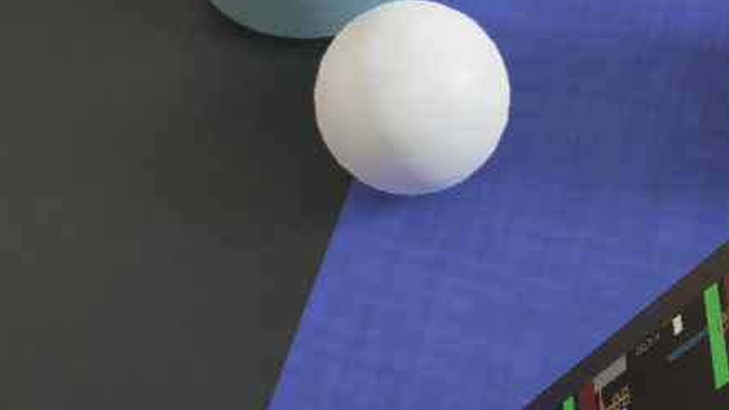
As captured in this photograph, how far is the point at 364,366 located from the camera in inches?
18.11

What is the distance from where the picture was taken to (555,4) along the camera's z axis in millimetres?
554

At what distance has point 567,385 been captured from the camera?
394mm

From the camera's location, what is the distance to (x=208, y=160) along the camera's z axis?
20.33 inches

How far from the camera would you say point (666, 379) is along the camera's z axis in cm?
34.9

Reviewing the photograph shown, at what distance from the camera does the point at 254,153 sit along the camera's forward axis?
0.517m
